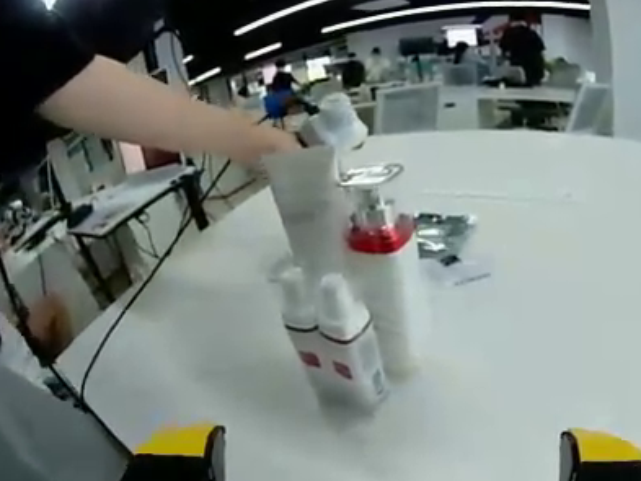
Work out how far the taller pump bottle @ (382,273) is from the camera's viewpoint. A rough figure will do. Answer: around 8 inches
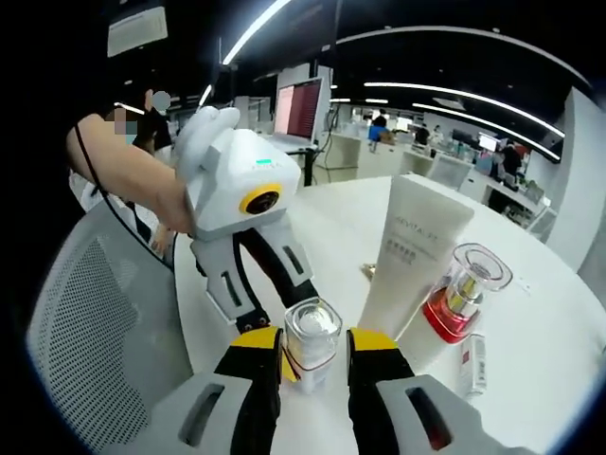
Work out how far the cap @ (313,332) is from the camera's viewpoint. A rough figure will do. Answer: around 4 inches
